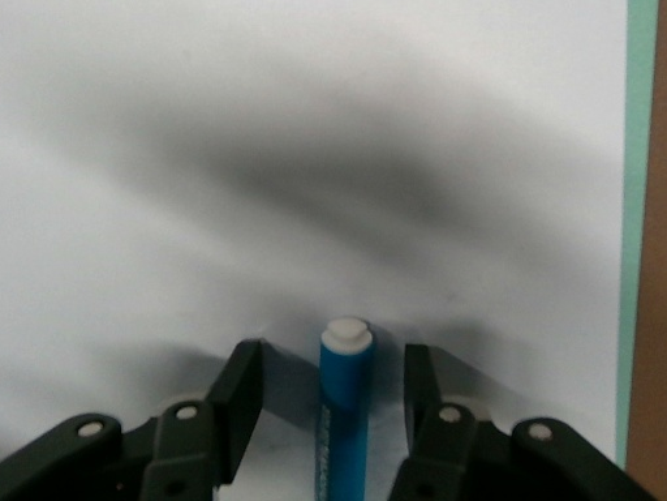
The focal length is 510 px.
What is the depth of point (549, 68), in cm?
14.3
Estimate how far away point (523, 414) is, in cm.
16.3
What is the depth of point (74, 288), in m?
0.156
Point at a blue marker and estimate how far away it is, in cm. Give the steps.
Pixel: (347, 343)
Edges: (320, 408), (368, 411)
Apparent span = √((368 - 320)² + (411 - 408)²) = 48 px
Real span ≈ 1.5 cm
Distance from the camera = focal length · real span / apparent span = 510 · 1.5 / 48 = 15.9 cm
